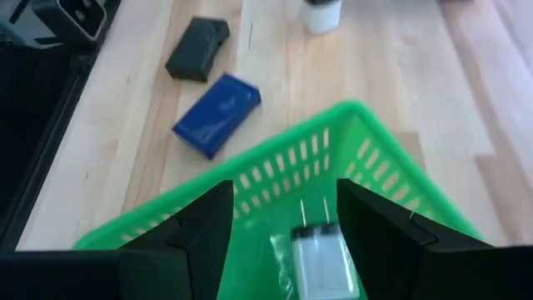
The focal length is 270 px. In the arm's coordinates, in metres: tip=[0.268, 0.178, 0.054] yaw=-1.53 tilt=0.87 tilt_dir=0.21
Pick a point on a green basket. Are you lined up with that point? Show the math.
Green basket: pixel (337, 146)
Spot straight below the gripper: (300, 220)
Error right in the picture ≈ 0.025 m
Error up in the picture ≈ 0.040 m
Picture right, in the arm's axes = (cos(yaw), sin(yaw)) = (cos(-1.53), sin(-1.53)) = (0.041, -0.999)
Picture up, in the arm's axes = (-sin(yaw), cos(yaw)) = (0.999, 0.041)
Move = error right × picture right + error up × picture up = 0.025 × (0.041, -0.999) + 0.040 × (0.999, 0.041) = (0.041, -0.023) m
Goal = tip + move = (0.268, 0.178) + (0.041, -0.023) = (0.309, 0.155) m
Distance to move = √(0.041² + (-0.023)²) = 0.047 m
Lined up (within 0.02 m)? 0.047 ≥ 0.02, so no
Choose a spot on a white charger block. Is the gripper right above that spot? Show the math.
White charger block: pixel (328, 16)
Spot straight below the gripper: (300, 220)
Error right in the picture ≈ 0.034 m
Error up in the picture ≈ 0.168 m
Picture right, in the arm's axes = (cos(yaw), sin(yaw)) = (cos(-1.53), sin(-1.53)) = (0.041, -0.999)
Picture up, in the arm's axes = (-sin(yaw), cos(yaw)) = (0.999, 0.041)
Move = error right × picture right + error up × picture up = 0.034 × (0.041, -0.999) + 0.168 × (0.999, 0.041) = (0.169, -0.027) m
Goal = tip + move = (0.268, 0.178) + (0.169, -0.027) = (0.437, 0.151) m
Distance to move = √(0.169² + (-0.027)²) = 0.171 m
Lined up (within 0.02 m)? 0.171 ≥ 0.02, so no
